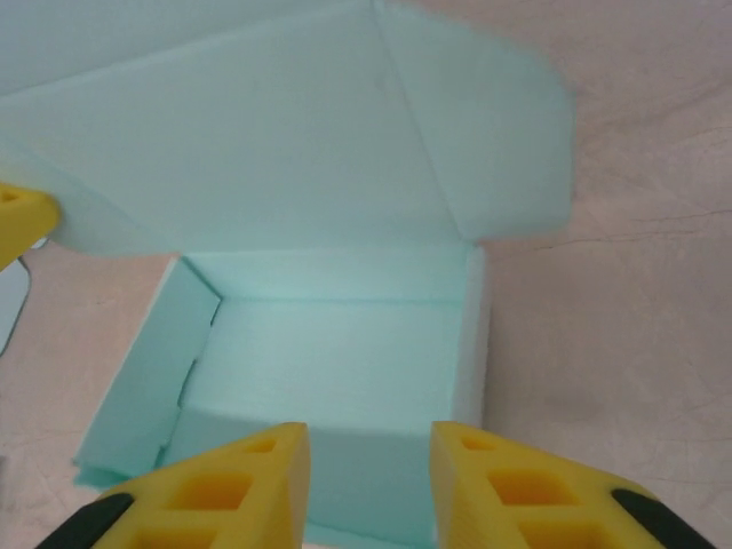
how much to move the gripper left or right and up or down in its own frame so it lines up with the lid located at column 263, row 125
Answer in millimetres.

Left by 28 millimetres, then up by 56 millimetres.

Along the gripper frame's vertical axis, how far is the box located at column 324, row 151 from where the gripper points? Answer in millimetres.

Up by 48 millimetres.

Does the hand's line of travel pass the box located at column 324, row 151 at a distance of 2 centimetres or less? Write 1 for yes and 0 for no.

0

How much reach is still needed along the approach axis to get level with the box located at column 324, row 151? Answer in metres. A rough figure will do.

Around 0.06 metres.

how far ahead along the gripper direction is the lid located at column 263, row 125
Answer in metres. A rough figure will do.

Around 0.06 metres.

